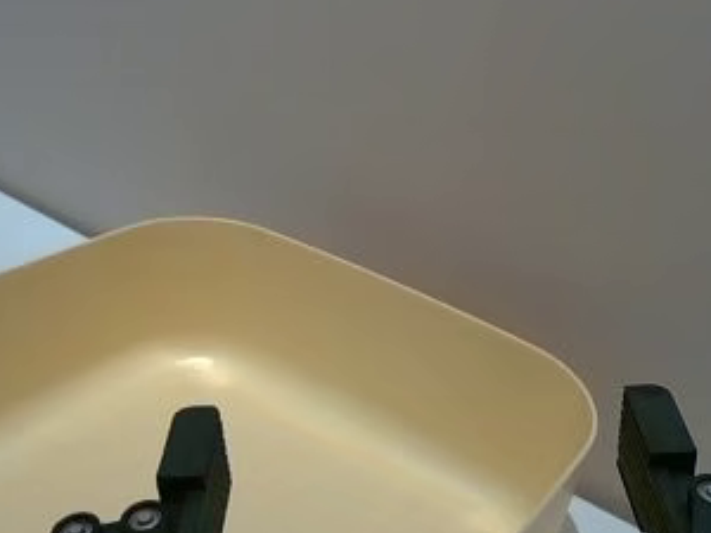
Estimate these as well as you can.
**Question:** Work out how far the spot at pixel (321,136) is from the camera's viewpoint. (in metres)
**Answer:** 0.471

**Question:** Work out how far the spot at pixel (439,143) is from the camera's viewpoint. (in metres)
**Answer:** 0.432

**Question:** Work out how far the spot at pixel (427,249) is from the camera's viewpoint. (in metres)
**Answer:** 0.456

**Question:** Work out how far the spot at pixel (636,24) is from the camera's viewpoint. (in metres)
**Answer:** 0.361

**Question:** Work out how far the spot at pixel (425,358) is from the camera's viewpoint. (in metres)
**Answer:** 0.424

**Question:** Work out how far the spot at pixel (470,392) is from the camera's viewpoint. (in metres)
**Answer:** 0.416

